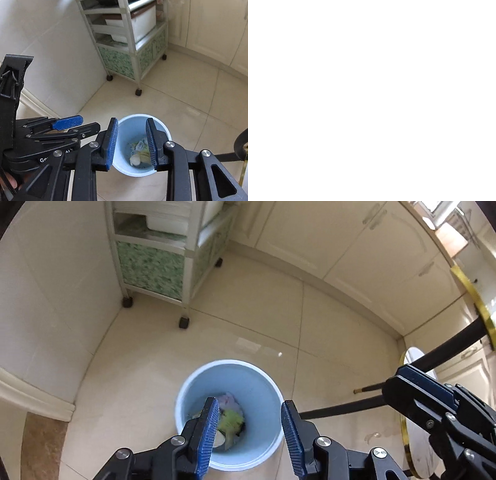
<question>Can you tell how far the surface at (90, 120) is from the camera (cm)? Number only.</question>
<answer>87.5</answer>
<question>Can you tell how far the surface at (74, 44) is from the camera (cm)? Number only.</question>
<answer>60.7</answer>
<question>Can you tell how far the surface at (217, 103) is from the camera (cm)? Number only.</question>
<answer>70.0</answer>
<question>Can you tell how far the surface at (156, 7) is from the camera (cm)? Number only.</question>
<answer>61.2</answer>
<question>Can you tell how far the surface at (122, 61) is from the camera (cm)? Number only.</question>
<answer>70.9</answer>
